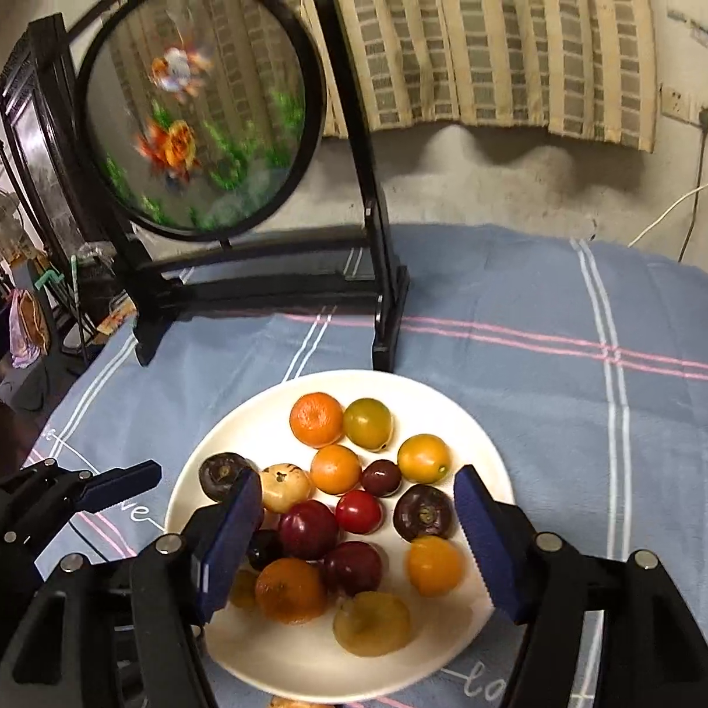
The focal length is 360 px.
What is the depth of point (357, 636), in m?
0.162
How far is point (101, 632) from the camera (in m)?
0.052
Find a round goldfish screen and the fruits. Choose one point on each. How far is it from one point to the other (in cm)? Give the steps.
Round goldfish screen: at (201, 117), depth ≈ 23.5 cm
Fruits: at (358, 513), depth ≈ 22.4 cm
Difference in the image plane ≈ 35.4 cm
Depth difference = 23.5 - 22.4 = 1.1 cm
Total distance = sqrt(difference in the image plane^2 + depth difference^2) = sqrt(35.4^2 + 1.1^2) = 35.4 cm
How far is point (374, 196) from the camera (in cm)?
27.2
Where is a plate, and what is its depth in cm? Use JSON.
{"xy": [487, 460], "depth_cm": 23.1}
